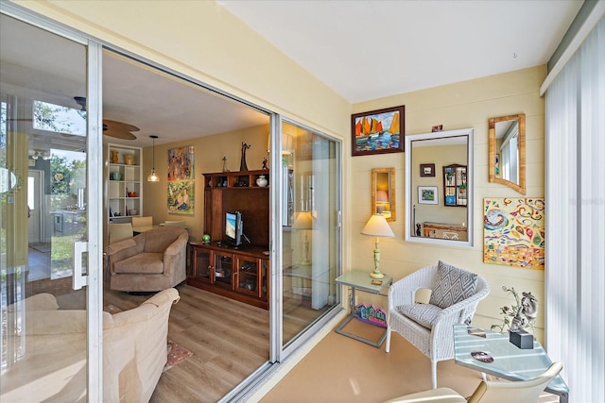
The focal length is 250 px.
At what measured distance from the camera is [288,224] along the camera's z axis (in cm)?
244

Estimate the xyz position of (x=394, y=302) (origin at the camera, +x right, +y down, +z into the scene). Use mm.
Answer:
(911, 1000, 2500)

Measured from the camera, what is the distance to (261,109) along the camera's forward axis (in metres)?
2.04

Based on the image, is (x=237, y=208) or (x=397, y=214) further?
(x=237, y=208)

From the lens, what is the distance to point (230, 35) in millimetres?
1646

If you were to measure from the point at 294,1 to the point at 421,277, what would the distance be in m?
2.63

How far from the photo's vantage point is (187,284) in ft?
13.8

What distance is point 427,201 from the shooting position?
2.77 m

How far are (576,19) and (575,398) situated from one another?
241 cm

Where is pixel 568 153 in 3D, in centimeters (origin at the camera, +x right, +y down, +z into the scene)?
(188, -34, 179)

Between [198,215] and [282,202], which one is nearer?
[282,202]

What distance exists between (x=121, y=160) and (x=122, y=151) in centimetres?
21

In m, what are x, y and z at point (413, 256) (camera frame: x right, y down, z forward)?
(1.26, 0.62, 2.87)

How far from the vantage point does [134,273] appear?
361 centimetres

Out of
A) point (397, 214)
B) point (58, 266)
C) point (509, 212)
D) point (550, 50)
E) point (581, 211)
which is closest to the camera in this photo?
point (58, 266)

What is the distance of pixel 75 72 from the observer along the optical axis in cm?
107

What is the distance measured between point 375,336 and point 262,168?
105 inches

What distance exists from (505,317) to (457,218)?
96 centimetres

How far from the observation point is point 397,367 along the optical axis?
7.36 ft

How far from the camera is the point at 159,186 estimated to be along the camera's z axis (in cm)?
536

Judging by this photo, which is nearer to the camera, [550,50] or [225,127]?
[550,50]

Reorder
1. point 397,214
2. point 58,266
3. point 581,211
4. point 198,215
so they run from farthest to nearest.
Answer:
point 198,215 > point 397,214 > point 581,211 > point 58,266

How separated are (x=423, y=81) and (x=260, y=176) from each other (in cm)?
235
